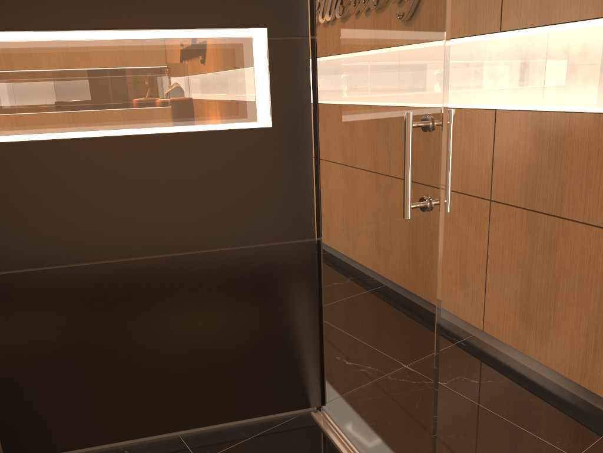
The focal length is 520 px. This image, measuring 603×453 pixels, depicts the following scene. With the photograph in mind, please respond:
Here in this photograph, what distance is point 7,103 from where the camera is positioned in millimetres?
1979

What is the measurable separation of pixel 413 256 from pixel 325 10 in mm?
1014

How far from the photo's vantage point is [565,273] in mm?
2630

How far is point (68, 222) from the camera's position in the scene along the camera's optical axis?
2.13 metres

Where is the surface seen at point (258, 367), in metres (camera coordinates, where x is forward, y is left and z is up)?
(2.50, 0.20, -0.67)

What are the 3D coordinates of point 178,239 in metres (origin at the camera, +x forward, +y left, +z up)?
(2.26, 0.53, -0.06)

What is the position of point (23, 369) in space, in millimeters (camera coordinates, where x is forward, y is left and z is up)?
(2235, 1191, -611)

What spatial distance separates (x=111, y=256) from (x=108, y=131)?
1.71ft

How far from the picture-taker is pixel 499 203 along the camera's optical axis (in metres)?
2.98

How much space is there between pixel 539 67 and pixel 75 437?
283cm

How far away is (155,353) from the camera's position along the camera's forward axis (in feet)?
7.74

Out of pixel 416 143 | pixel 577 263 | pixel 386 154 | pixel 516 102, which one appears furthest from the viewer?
pixel 516 102

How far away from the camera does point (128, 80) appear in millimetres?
2059

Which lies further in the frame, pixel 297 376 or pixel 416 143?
pixel 297 376

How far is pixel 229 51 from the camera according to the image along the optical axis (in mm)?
2121

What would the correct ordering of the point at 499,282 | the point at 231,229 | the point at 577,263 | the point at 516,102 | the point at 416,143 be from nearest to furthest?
the point at 416,143 → the point at 231,229 → the point at 577,263 → the point at 516,102 → the point at 499,282

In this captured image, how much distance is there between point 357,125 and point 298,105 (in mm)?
414

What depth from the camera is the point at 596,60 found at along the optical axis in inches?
91.4

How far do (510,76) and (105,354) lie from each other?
8.02 feet

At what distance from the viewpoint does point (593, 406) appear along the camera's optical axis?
2637 mm

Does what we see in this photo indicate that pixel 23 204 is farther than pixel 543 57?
No

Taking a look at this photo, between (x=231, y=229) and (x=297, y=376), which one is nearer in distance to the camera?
(x=231, y=229)

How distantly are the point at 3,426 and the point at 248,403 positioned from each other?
107 centimetres
